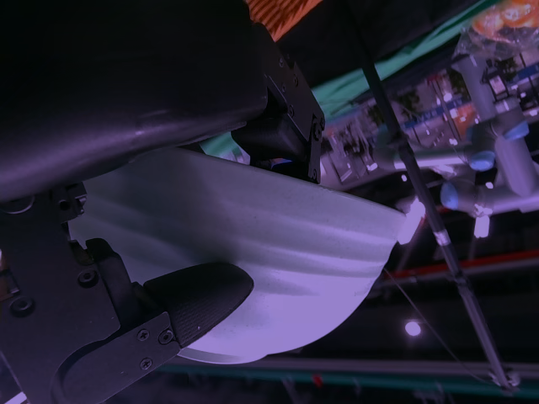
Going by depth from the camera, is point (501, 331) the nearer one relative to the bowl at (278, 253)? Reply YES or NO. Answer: NO
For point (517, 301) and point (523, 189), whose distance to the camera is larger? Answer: point (517, 301)
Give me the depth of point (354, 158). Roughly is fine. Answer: approx. 638 cm
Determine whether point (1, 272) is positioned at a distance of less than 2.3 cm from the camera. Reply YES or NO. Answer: NO
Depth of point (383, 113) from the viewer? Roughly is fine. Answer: approx. 67 cm
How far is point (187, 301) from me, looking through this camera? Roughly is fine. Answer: approx. 8 cm
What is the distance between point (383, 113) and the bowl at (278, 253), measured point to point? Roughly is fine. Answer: approx. 64 cm
